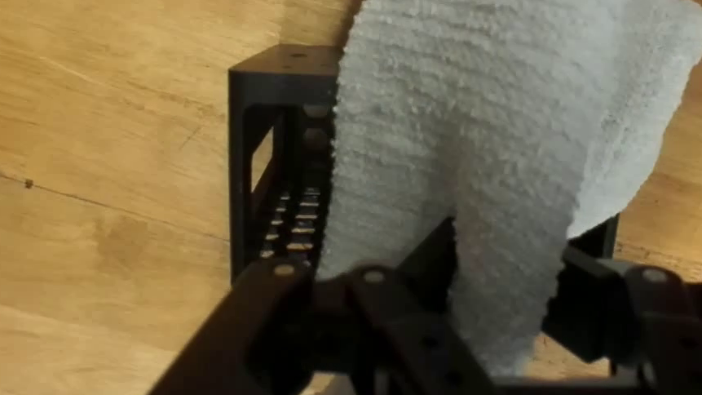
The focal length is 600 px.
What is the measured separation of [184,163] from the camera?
33.6 cm

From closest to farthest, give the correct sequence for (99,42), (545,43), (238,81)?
(545,43) < (238,81) < (99,42)

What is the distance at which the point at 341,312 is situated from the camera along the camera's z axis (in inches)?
4.44

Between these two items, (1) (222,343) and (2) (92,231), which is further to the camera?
(2) (92,231)

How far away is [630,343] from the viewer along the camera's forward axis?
0.314 feet

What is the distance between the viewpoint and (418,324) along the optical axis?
103 millimetres

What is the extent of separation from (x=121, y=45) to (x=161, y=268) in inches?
5.07

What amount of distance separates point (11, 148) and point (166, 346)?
14.4 centimetres

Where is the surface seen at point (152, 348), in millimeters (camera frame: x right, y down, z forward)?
(-120, 91, 373)

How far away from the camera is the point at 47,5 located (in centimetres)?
31.1

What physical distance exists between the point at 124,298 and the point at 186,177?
8.5 cm

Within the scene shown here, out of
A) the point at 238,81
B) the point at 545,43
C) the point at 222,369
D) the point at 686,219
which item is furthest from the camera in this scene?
the point at 686,219

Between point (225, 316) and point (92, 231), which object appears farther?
point (92, 231)

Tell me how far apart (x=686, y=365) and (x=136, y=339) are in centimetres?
34.0

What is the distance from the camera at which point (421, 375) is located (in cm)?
8.9

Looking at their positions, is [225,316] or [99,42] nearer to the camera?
[225,316]

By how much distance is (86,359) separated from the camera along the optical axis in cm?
37.5

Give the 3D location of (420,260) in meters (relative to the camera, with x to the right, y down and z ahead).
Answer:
(0.015, 0.014, 0.133)

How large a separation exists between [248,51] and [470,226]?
0.707ft

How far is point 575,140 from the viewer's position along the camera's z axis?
125 mm

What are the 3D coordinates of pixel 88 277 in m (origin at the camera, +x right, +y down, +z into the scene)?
(-0.153, 0.047, 0.358)

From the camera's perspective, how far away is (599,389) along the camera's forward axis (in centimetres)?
9.3

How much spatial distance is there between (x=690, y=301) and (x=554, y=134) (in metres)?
0.041
